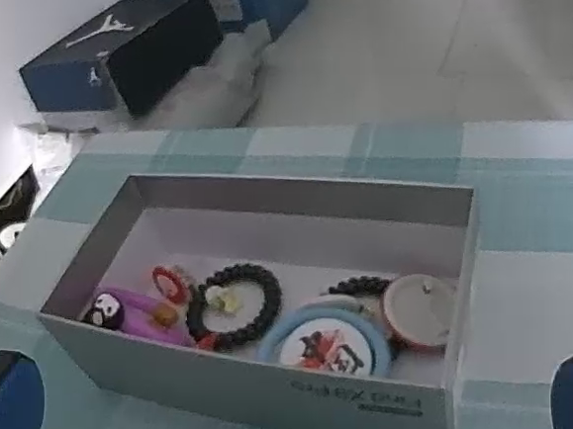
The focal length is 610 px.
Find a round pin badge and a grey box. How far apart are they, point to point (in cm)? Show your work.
Round pin badge: pixel (419, 303), depth: about 27.2 cm
Grey box: pixel (314, 232), depth: about 29.8 cm
Gap in the image plane: about 5.7 cm
Depth gap = 29.8 - 27.2 = 2.6 cm
Total distance = sqrt(gap in the image plane^2 + depth gap^2) = sqrt(5.7^2 + 2.6^2) = 6.3 cm
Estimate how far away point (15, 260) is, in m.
0.380
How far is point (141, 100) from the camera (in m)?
1.068
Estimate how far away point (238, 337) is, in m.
0.285
